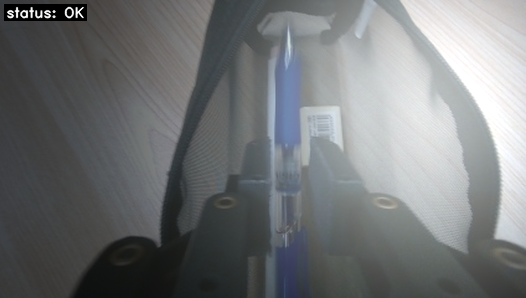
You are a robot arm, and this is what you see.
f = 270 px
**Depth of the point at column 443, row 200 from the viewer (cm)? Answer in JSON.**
{"value_cm": 14.6}

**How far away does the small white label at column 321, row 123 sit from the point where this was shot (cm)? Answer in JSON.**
{"value_cm": 14.1}

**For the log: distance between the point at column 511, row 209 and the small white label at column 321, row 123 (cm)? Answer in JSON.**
{"value_cm": 11.1}

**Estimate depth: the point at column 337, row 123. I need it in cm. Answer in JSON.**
{"value_cm": 14.9}

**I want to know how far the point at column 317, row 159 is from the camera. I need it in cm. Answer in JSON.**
{"value_cm": 9.3}

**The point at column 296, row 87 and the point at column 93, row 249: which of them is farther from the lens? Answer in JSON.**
{"value": "point at column 93, row 249"}

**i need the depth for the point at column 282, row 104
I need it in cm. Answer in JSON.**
{"value_cm": 11.8}

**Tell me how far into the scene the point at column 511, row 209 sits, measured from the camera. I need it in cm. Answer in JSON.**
{"value_cm": 14.2}

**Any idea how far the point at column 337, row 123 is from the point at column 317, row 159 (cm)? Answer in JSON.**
{"value_cm": 6.3}

